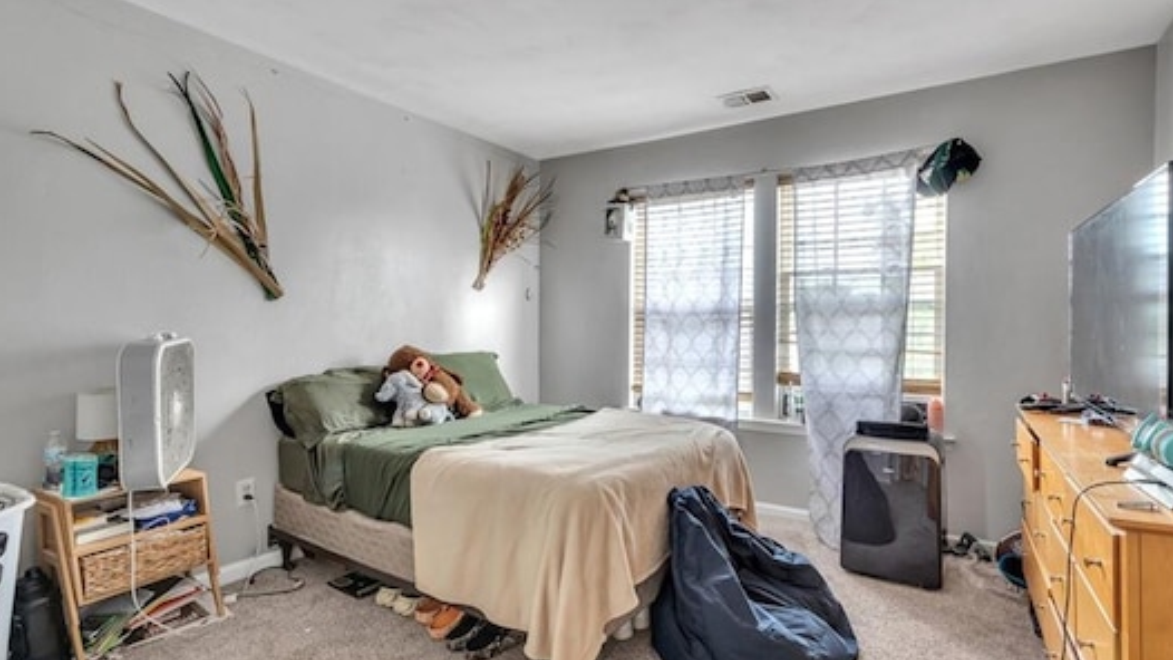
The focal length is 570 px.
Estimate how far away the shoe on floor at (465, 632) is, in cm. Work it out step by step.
Endpoints: (479, 616), (449, 650)
Physical size ≈ 17.7 cm
Size in pixels = √((479 − 449)² + (650 − 616)²) = 45 px
Depth = focal length × physical size ÷ size in pixels = 570 × 17.7 ÷ 45 = 224.2 cm
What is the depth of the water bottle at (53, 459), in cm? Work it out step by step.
Endpoints: (59, 430), (47, 487)
Physical size ≈ 21.4 cm
Size in pixels = √((59 − 47)² + (487 − 430)²) = 58 px
Depth = focal length × physical size ÷ size in pixels = 570 × 21.4 ÷ 58 = 210.3 cm
